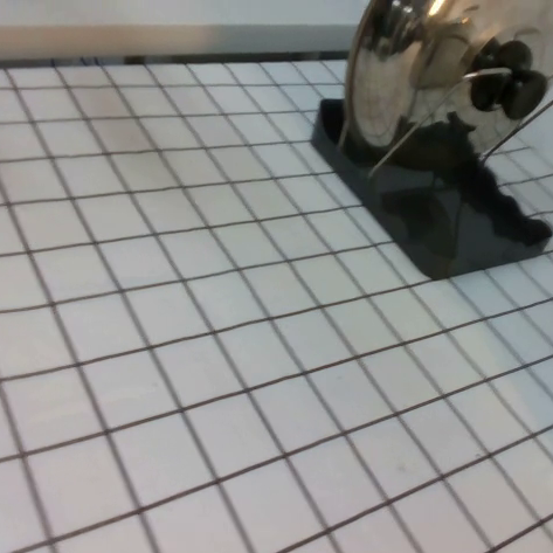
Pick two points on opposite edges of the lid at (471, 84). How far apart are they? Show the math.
Actual size ≈ 14.4 cm
Edges: (346, 84), (546, 84)
Size in the image = 546 - 346 = 200 px
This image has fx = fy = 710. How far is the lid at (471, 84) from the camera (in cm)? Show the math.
Depth = focal length × actual size / size in the image = 710 × 14.4 / 200 = 51.1 cm
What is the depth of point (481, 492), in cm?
41.4
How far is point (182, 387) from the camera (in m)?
0.401
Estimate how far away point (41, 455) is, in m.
0.345
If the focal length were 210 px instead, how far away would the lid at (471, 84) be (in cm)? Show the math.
Depth = focal length × actual size / size in the image = 210 × 14.4 / 200 = 15.1 cm
